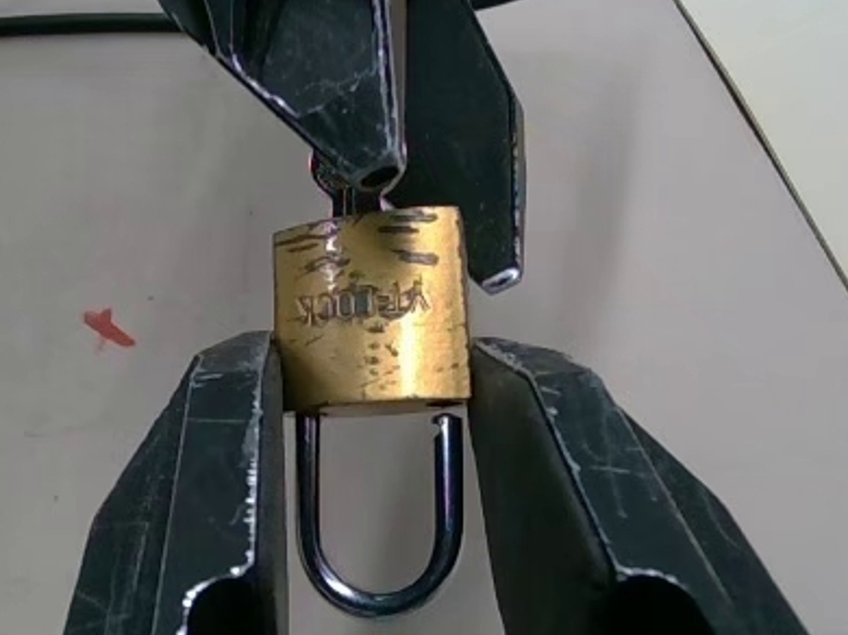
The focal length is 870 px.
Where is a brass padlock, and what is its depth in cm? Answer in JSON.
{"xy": [370, 283], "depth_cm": 10.3}
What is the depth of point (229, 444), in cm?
7.4
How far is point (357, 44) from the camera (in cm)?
9.3
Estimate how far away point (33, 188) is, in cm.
22.8
